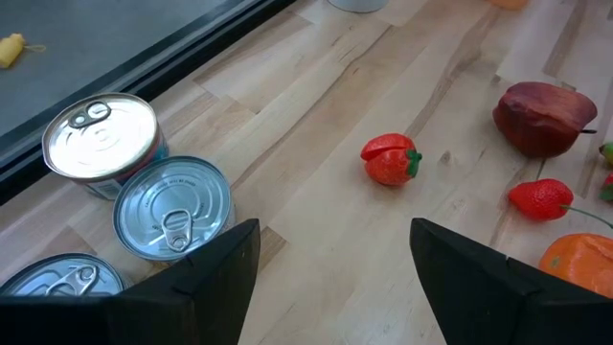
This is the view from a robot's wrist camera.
If a scanner read the photo column by column starting from the right, which would it reach first: the small red fruit @ (541, 197) or the small red tomato @ (393, 158)?

the small red fruit

Starting from the centre of the picture, which direction leads away from the small red fruit @ (541, 197), left or right?

left

As the wrist camera sees it, which direction, left or right, brings the gripper toward contact with the small red tomato @ (393, 158)?

right

